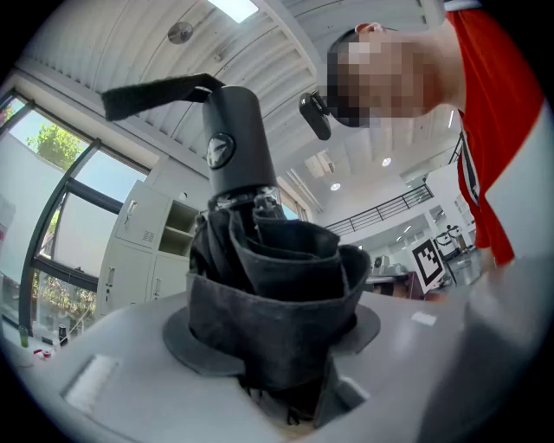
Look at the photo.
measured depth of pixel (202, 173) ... 169.0 centimetres
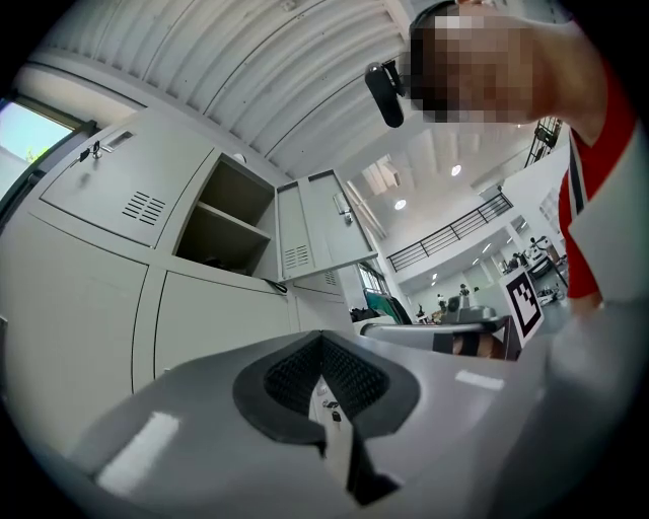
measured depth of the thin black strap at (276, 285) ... 34.2 centimetres
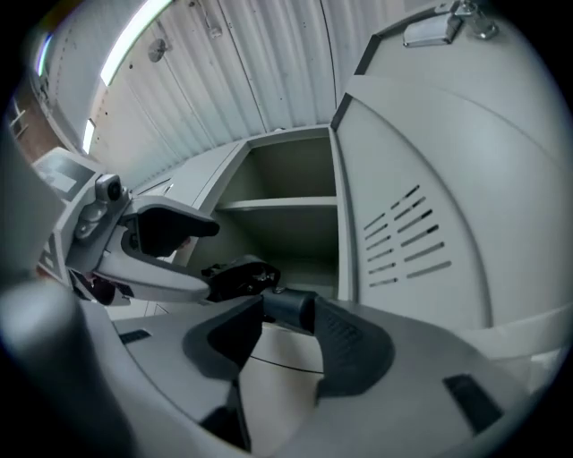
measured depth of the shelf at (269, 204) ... 25.9 centimetres
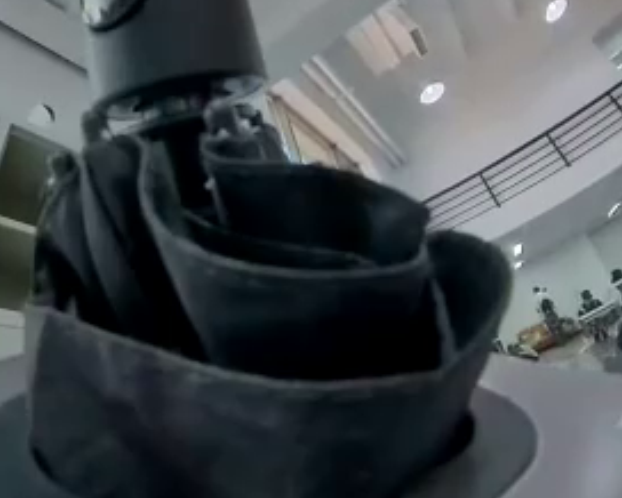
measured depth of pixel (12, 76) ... 98.4 centimetres
